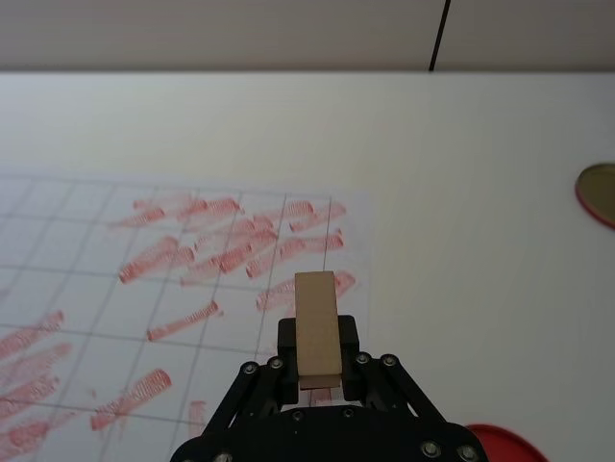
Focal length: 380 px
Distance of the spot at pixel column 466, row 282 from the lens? About 0.240 m
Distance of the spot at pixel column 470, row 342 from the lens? About 0.218 m
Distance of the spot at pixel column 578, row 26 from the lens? About 0.339 m
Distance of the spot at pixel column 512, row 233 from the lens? About 0.260 m
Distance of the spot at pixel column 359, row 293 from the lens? About 0.236 m
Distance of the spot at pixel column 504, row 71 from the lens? About 0.376 m
